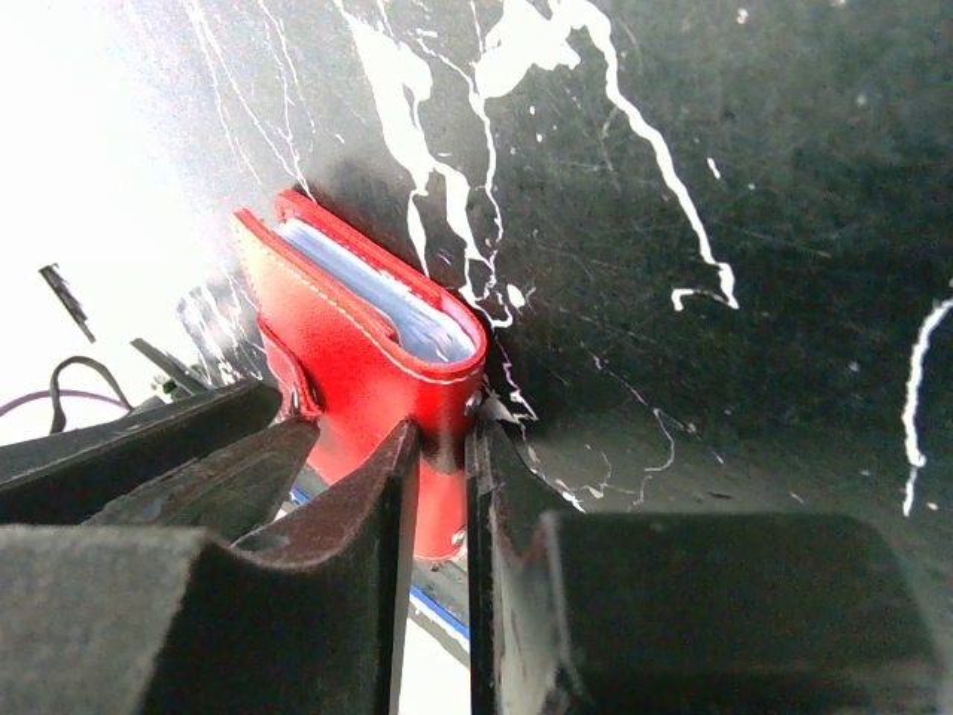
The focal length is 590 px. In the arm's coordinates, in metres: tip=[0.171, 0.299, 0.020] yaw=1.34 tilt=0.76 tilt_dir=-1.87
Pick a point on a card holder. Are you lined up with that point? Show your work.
Card holder: pixel (338, 361)
Going straight down, the gripper lands at: (445, 429)
Error right in the picture ≈ -0.026 m
Error up in the picture ≈ 0.014 m
Picture right, in the arm's axes = (cos(yaw), sin(yaw)) = (cos(1.34), sin(1.34)) = (0.229, 0.973)
Picture up, in the arm's axes = (-sin(yaw), cos(yaw)) = (-0.973, 0.229)
Move = error right * picture right + error up * picture up = -0.026 * (0.229, 0.973) + 0.014 * (-0.973, 0.229) = (-0.020, -0.022) m
New position = tip + move = (0.171, 0.299) + (-0.020, -0.022) = (0.151, 0.277) m
Length of the move = sqrt((-0.020)^2 + (-0.022)^2) = 0.030 m
Lined up (within 0.02 m)? 0.030 >= 0.02, so no
